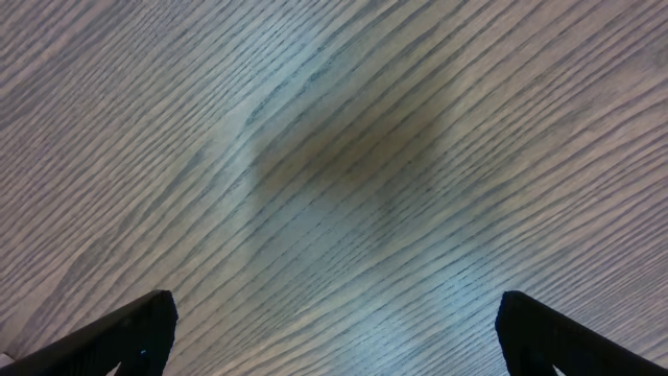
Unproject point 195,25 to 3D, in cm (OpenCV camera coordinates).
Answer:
(-7.4, -8.8, 18.4)

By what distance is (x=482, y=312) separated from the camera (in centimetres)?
22.5

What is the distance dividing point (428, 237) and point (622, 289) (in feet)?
0.445

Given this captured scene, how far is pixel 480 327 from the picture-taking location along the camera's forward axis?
0.747 ft

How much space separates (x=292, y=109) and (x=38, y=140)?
0.504 feet

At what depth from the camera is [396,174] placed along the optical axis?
0.203 metres

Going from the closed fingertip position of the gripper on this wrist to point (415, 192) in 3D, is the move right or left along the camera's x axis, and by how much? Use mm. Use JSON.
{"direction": "right", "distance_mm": 52}

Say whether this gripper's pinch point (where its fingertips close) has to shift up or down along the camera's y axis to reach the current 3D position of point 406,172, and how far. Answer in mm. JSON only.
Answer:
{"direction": "up", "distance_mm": 43}

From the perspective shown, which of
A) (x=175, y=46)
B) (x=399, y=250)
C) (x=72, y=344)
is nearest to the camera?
(x=72, y=344)

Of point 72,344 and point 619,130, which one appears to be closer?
point 72,344

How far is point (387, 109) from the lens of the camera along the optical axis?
0.194 metres

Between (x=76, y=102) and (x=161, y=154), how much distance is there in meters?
0.055

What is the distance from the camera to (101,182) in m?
0.206

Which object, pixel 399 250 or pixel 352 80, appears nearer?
pixel 352 80

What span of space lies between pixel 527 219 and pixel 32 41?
1.003 feet

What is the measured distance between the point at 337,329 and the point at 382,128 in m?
0.137

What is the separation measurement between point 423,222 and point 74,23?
0.229 metres

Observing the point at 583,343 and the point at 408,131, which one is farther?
the point at 408,131

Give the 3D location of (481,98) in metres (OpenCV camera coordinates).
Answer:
(0.086, -0.050, 0.192)

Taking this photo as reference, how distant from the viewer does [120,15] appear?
183 mm

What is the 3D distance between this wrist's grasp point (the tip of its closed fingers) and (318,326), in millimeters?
147

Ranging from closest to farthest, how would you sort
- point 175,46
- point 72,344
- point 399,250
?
1. point 72,344
2. point 175,46
3. point 399,250

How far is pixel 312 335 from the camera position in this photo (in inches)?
9.07

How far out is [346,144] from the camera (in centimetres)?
19.9

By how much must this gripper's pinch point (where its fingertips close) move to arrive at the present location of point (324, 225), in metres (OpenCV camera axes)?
(-0.004, -0.011, 0.116)

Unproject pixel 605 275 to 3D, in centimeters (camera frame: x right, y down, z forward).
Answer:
(17.9, 5.8, 21.8)

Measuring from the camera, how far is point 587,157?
199 millimetres
